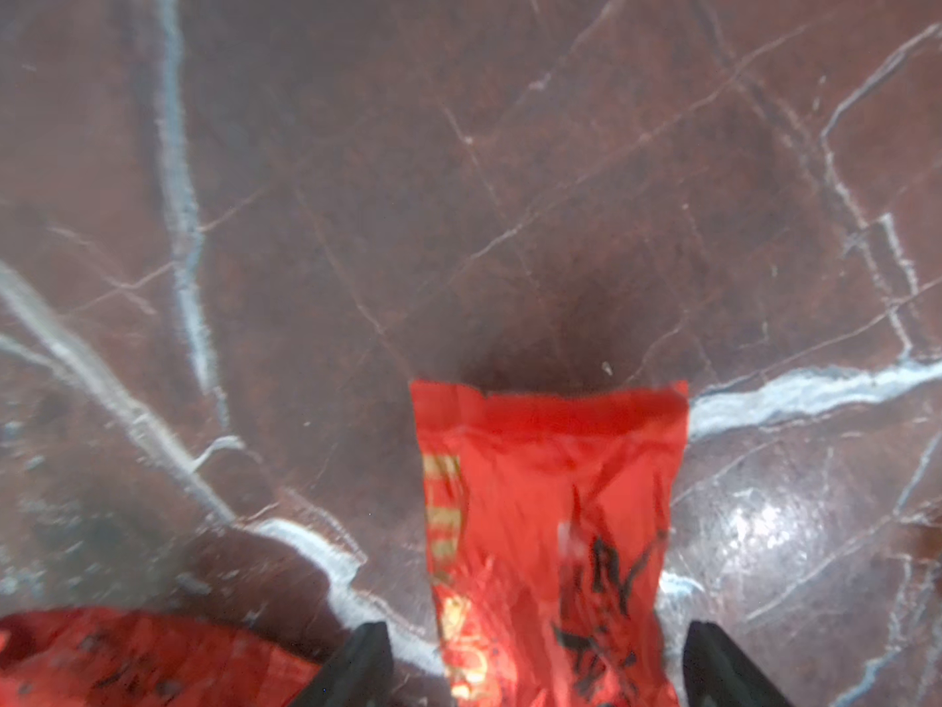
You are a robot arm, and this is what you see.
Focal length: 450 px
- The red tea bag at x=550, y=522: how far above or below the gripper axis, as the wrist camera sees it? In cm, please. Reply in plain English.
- In the eye-in-hand camera, the up/down gap between the gripper's aim and the red tea bag at x=550, y=522 is 2.5 cm up.
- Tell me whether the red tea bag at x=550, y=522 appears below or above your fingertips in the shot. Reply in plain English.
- In the shot, the red tea bag at x=550, y=522 is above the fingertips.
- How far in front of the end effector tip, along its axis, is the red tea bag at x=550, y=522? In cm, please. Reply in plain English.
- To be level with the red tea bag at x=550, y=522, the gripper must still advance 0.7 cm.
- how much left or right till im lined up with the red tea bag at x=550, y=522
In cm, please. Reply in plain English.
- Laterally, the red tea bag at x=550, y=522 lies away from the gripper tips by 0.3 cm to the right.
